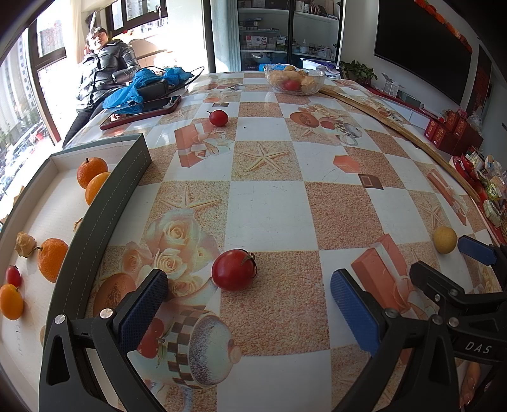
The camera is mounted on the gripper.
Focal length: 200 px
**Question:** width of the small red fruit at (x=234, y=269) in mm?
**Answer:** 24mm

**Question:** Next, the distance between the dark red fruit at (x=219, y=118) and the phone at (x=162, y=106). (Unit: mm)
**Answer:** 151mm

